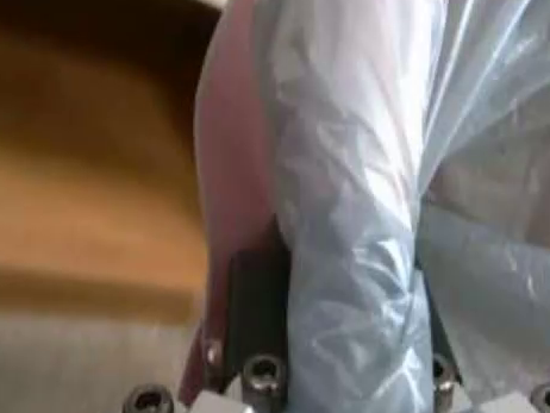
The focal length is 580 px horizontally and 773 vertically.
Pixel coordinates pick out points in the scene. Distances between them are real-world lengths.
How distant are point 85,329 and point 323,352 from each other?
0.452m

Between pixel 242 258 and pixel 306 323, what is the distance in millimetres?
33

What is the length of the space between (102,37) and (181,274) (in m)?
0.220

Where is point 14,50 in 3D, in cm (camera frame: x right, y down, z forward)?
(-23.4, -10.5, 52.0)

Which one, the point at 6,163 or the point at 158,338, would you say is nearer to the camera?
the point at 6,163

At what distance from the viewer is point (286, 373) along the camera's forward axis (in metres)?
0.102

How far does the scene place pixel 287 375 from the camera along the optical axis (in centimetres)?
10.1

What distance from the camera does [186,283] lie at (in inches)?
19.96

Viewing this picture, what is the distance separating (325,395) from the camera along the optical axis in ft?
0.308

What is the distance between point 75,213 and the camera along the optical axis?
0.476 meters

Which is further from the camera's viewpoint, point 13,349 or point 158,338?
point 158,338

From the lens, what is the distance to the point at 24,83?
1.671ft

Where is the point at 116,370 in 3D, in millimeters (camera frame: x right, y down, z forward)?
(-139, 108, 507)

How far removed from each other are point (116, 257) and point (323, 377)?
40.8cm

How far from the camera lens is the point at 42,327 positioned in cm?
48.6

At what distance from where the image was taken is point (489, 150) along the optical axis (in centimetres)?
17.4

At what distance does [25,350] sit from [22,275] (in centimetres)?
6.4

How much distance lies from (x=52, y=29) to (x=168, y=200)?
0.172 metres

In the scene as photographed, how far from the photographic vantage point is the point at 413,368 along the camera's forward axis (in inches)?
3.76

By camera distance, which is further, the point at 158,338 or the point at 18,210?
the point at 158,338

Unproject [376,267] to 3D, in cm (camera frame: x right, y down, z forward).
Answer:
(1.7, 0.8, 9.7)
